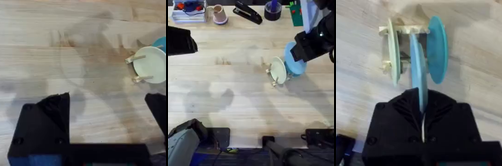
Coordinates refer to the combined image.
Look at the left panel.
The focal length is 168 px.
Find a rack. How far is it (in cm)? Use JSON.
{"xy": [135, 69], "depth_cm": 53.9}
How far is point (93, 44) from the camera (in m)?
0.510
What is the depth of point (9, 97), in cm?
43.1
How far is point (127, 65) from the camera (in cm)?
54.4
